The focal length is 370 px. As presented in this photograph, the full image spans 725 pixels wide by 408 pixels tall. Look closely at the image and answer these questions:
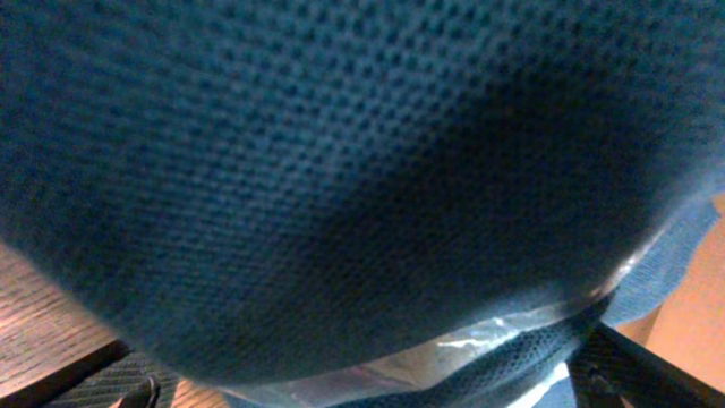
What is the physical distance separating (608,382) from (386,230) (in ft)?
0.180

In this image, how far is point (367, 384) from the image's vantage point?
0.254ft

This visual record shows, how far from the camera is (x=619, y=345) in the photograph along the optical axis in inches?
2.86

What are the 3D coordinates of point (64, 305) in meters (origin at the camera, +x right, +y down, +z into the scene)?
(-0.066, 0.023, 0.082)

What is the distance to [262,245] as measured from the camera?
57mm

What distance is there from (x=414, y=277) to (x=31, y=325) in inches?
3.35

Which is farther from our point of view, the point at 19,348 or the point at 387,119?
the point at 19,348

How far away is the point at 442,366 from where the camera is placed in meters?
0.075

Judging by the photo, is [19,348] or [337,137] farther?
[19,348]

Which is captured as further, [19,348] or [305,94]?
[19,348]

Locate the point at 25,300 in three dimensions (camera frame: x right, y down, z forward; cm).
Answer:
(-7.2, 2.1, 7.8)

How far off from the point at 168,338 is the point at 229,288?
1.7cm

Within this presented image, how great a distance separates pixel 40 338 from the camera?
83mm

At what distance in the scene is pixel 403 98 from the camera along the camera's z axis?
0.160 ft

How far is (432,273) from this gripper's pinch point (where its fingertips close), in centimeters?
3.9

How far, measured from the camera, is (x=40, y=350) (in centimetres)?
8.4

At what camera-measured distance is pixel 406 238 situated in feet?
0.200

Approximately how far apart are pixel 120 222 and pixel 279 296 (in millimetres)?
27

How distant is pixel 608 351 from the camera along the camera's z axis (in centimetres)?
7.3

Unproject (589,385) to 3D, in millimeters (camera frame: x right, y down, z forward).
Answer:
(49, 39, 77)

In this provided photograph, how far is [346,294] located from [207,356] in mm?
29

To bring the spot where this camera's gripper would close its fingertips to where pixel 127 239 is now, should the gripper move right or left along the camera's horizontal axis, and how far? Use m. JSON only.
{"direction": "left", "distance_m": 0.034}

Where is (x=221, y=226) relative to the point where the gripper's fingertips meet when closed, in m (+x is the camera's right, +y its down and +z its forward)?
(-0.020, -0.031, -0.040)
